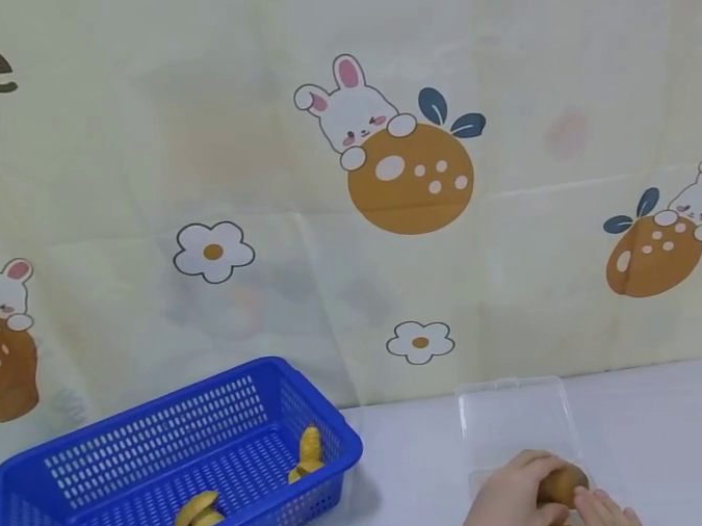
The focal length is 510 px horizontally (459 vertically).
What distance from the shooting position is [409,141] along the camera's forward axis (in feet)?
1.720

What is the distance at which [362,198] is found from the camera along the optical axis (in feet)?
1.833

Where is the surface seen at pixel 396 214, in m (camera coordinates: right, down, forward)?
(0.051, -0.060, 0.566)

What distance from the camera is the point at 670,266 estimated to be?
62.8cm

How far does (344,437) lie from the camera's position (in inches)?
22.24

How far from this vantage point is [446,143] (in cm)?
52.5

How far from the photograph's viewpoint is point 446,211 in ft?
1.844

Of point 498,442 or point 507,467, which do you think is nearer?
point 507,467

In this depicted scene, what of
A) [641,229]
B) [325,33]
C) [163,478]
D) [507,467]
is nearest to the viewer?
[507,467]

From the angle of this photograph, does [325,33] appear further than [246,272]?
No

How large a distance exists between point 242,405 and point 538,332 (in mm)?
428

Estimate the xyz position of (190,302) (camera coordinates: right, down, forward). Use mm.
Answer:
(-195, 54, 654)

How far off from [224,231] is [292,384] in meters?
0.237

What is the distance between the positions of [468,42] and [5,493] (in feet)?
2.256

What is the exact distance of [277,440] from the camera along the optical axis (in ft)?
2.331

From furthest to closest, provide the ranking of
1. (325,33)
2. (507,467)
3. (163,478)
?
(163,478) → (325,33) → (507,467)

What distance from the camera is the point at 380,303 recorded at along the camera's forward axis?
63.8 cm

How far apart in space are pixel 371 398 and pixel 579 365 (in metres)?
0.311

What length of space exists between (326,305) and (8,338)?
367mm

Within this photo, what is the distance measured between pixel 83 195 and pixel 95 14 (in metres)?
0.190

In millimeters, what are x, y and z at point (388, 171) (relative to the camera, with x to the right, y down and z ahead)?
(40, -105, 536)

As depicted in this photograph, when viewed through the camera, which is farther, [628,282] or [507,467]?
[628,282]

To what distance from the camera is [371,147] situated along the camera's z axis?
52.9 centimetres
